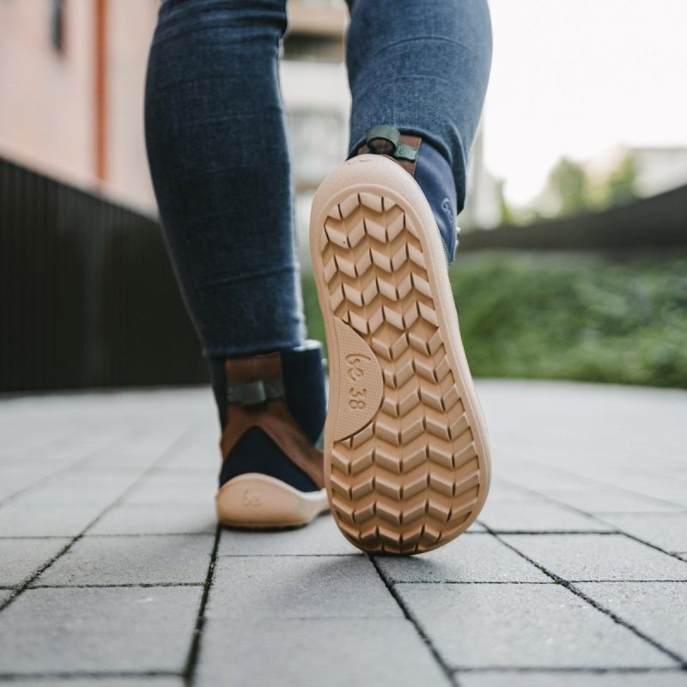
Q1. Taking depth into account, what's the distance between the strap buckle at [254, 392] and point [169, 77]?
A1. about 23.5 cm

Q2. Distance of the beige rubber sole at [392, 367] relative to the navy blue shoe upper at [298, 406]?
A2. about 17.1 cm

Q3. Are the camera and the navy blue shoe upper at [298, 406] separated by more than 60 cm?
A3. yep

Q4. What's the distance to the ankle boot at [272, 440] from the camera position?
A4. about 95.3 cm

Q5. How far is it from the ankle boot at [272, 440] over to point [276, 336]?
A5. about 7.6 cm

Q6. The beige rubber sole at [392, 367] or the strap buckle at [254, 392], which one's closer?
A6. the beige rubber sole

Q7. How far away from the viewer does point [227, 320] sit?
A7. about 94.6 cm

